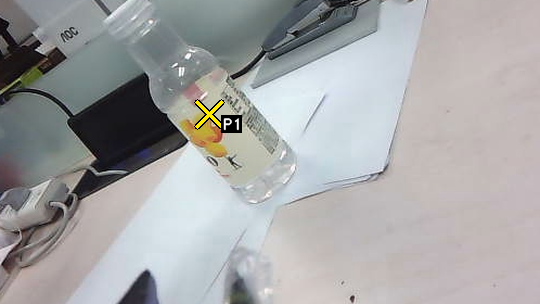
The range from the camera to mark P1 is 39.7 centimeters.
